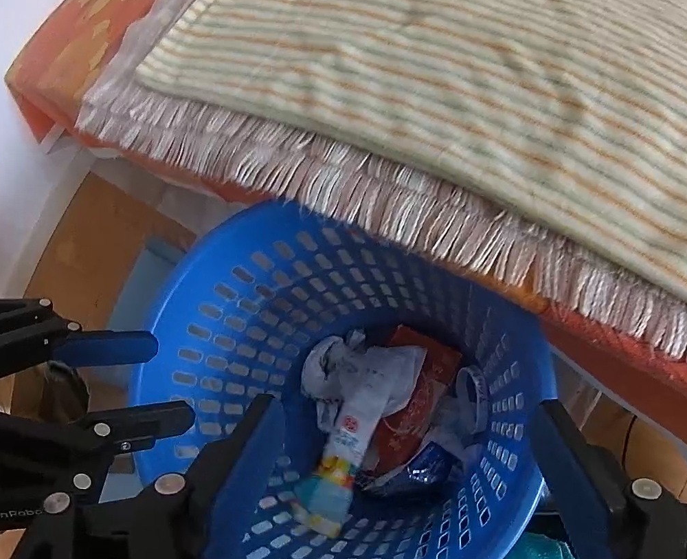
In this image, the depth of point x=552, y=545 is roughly 9.6 inches.
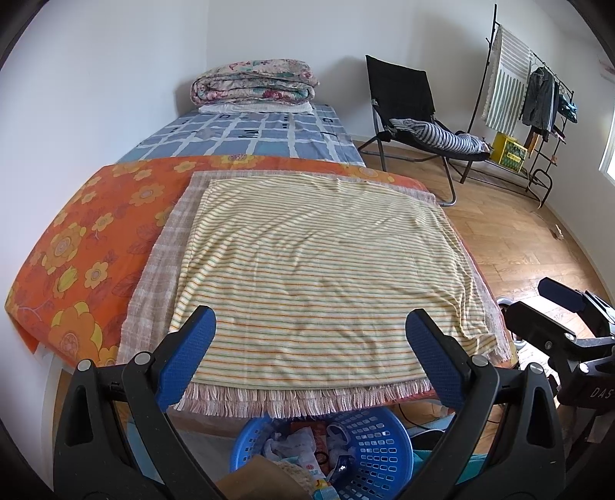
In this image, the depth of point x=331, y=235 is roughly 17.1 inches.
